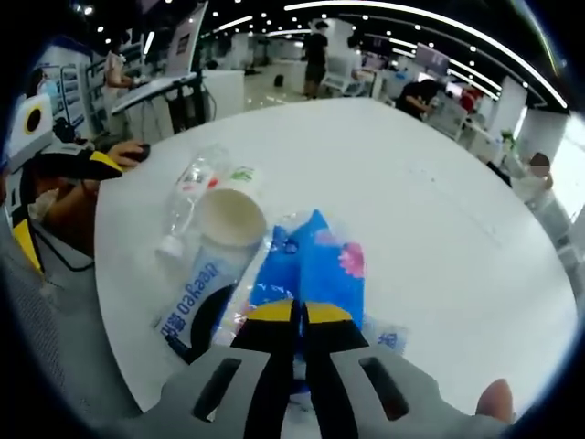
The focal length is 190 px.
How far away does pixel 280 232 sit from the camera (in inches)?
7.14

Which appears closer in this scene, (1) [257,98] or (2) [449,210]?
(2) [449,210]

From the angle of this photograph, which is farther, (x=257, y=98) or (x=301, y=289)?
(x=257, y=98)

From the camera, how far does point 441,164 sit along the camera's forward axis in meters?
0.419

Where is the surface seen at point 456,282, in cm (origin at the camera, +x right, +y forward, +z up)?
(21.5, 18.4, -8.9)

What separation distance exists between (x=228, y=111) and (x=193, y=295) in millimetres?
1950

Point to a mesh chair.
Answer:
[46,302]

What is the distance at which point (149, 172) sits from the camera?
29.0 centimetres

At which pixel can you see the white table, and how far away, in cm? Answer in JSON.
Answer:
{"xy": [430, 219], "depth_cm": 26.0}

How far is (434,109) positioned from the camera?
1916mm

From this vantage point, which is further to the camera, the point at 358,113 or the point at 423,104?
the point at 423,104

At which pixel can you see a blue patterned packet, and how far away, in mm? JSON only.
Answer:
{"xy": [311, 265], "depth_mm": 143}

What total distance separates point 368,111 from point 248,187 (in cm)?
69.9

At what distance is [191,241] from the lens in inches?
7.04

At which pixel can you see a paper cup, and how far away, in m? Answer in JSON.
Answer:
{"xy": [226, 220], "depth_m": 0.182}

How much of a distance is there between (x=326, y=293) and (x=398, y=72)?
3.938m

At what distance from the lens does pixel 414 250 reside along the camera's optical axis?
0.715 feet

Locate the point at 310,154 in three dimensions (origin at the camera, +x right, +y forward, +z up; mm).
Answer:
(26, 352, 116)

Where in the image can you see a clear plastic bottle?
(186, 203)

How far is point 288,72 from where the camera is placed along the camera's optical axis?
3.625 meters

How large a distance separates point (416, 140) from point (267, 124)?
46.7 centimetres

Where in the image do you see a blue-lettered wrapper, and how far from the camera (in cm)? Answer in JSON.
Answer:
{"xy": [196, 293], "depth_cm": 15.0}

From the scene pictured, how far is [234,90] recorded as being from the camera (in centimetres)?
152.6
